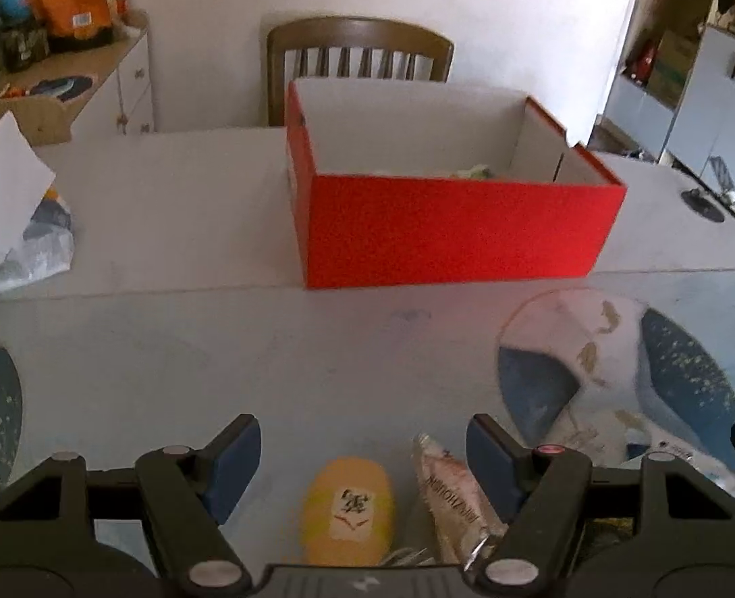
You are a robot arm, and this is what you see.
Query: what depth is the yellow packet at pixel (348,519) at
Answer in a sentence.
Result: The camera sees the yellow packet at pixel (348,519) at a depth of 22.5cm.
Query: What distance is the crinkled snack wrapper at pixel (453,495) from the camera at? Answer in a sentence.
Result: In camera coordinates, the crinkled snack wrapper at pixel (453,495) has a depth of 25.1cm.
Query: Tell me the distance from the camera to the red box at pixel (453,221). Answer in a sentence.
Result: Along the camera's viewing axis, the red box at pixel (453,221) is 38.7cm out.
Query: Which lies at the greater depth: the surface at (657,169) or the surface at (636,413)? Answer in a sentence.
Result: Looking at the surface at (657,169) and the surface at (636,413), the one further back is the surface at (657,169).
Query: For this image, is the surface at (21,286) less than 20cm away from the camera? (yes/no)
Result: No.
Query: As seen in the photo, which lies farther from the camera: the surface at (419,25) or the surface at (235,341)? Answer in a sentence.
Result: Measured from the camera, the farther of the surface at (419,25) and the surface at (235,341) is the surface at (419,25).
